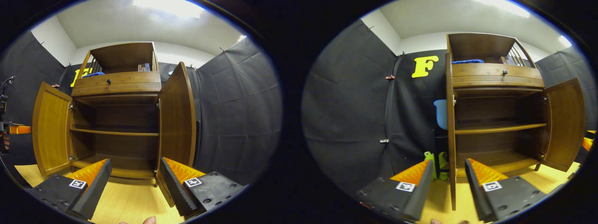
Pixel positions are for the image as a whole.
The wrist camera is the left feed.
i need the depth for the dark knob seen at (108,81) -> Maybe 51 cm.
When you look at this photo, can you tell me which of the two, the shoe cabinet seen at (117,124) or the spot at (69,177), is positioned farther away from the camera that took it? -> The shoe cabinet seen at (117,124) is deeper.
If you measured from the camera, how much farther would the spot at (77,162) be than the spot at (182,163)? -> My estimate is 27 cm.
